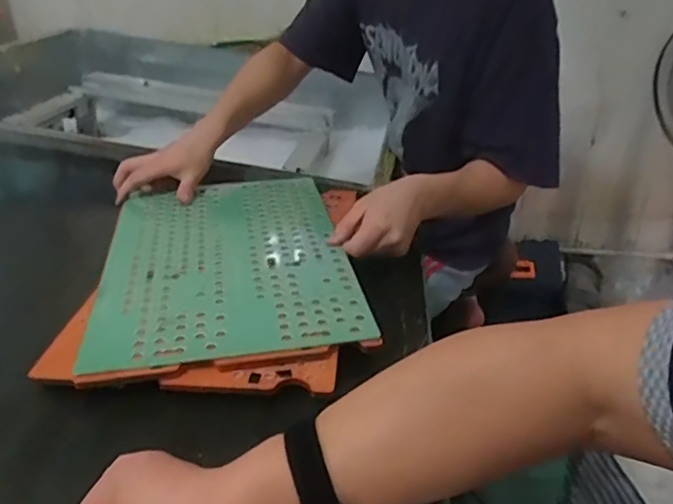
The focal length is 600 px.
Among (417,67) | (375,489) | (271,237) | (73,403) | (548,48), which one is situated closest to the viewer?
(375,489)

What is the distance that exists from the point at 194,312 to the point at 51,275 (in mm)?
769

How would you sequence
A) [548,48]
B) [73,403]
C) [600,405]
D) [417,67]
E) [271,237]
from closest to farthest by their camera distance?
[600,405] → [73,403] → [271,237] → [548,48] → [417,67]

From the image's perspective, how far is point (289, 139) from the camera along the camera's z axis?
1483mm

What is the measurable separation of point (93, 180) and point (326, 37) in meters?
0.492

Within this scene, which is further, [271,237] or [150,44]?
[150,44]

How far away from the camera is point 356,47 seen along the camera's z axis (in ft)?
3.454

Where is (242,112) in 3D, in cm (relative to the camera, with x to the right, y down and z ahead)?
(-16.0, -23.8, 102.7)

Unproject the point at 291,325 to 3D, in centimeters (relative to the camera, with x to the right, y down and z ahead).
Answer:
(-4.4, 7.2, 58.6)

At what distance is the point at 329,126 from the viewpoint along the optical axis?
1.448 meters

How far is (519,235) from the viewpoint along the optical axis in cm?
186.8

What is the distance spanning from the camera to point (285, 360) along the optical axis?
21.82 inches

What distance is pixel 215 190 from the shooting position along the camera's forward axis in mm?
882

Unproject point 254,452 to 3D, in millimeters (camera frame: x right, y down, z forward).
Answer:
(-49, 119, 357)

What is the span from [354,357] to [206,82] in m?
1.281

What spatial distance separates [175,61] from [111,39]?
0.174 meters

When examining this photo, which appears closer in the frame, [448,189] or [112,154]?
[448,189]

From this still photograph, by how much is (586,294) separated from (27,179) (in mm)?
1468

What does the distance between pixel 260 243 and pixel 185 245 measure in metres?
0.091

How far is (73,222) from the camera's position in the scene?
3.821ft

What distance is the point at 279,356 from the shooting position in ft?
1.822

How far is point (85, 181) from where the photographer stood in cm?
110.4

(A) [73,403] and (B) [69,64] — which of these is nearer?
(A) [73,403]
